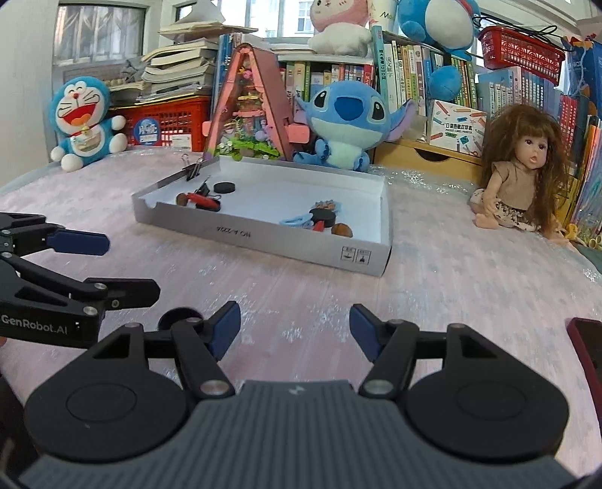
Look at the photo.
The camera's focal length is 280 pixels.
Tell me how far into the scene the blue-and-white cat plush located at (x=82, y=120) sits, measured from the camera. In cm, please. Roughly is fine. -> 50 cm.
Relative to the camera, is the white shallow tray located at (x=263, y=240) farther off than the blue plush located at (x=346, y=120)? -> Nope.
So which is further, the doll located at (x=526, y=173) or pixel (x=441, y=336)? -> The doll located at (x=526, y=173).
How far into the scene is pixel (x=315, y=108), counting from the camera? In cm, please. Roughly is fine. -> 44 cm.
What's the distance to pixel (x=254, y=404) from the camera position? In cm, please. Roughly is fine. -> 5 cm.
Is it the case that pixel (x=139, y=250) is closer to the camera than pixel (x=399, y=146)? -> Yep.
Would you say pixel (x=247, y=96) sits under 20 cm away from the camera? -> Nope.
